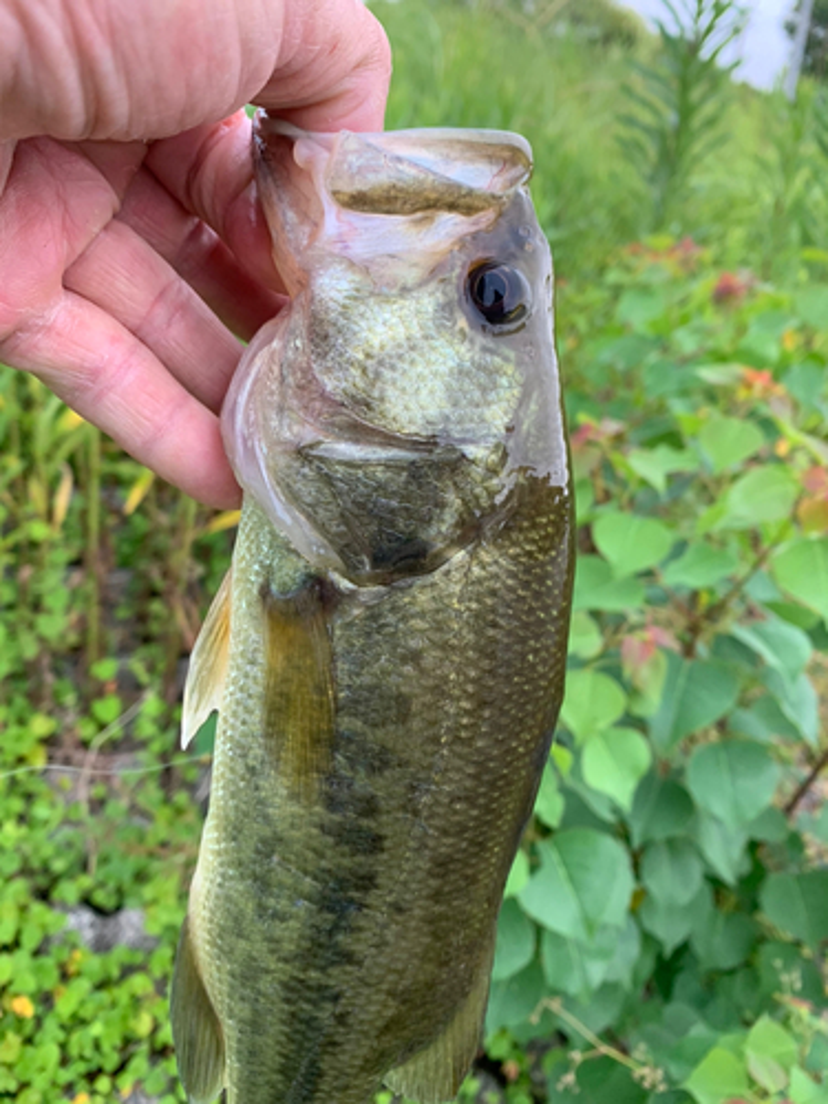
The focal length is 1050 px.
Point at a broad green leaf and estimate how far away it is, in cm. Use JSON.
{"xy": [579, 884], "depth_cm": 42.3}
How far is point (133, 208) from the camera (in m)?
0.380
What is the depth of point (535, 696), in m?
0.321
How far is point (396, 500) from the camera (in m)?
0.314
